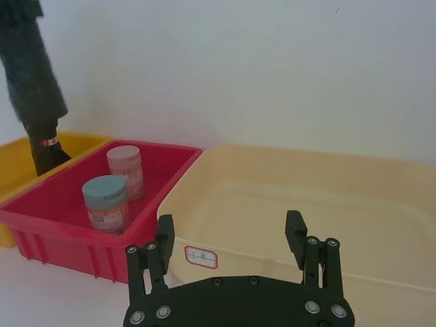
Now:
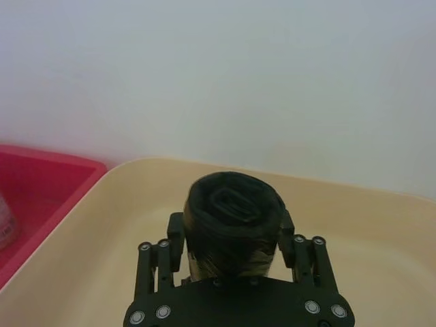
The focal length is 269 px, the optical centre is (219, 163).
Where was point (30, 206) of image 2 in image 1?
[149, 181]
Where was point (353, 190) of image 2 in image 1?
[364, 160]
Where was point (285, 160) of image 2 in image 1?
[318, 144]
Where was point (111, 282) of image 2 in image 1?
[210, 219]
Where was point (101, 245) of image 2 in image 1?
[201, 198]
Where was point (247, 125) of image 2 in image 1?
[293, 121]
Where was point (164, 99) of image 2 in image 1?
[241, 108]
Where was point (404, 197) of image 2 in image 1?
[399, 162]
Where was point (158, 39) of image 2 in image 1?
[241, 73]
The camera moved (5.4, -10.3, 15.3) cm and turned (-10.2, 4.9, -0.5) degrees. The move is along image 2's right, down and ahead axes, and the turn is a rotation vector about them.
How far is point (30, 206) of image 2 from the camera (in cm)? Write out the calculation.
Match in image 1: (149, 181)
Lens distortion: small
Corrected for the turn = (149, 181) rotated by (10.2, -4.9, 0.5) degrees = (123, 132)
Parallax in x = 123 - 30 = 93 px
Pixels from centre = 123 - 219 = -96 px
Depth = (focal length * move right - pixels from centre * move ahead) / parallax = (269 * 5.4 - (-96) * 15.3) / 93 = (1452.6 - (-1468.8)) / 93 = 2921.4 / 93 = 31.4 cm
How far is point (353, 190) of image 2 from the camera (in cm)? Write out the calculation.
Match in image 1: (364, 160)
Lens distortion: small
Corrected for the turn = (364, 160) rotated by (10.2, -4.9, 0.5) degrees = (338, 114)
Parallax in y = 114 - 190 = -76 px
Pixels from centre = 114 - 163 = -49 px
Depth = (focal length * move down - pixels from centre * move ahead) / parallax = (269 * (-10.3) - (-49) * 15.3) / (-76) = (-2770.7 - (-749.7)) / (-76) = -2021 / (-76) = 26.6 cm
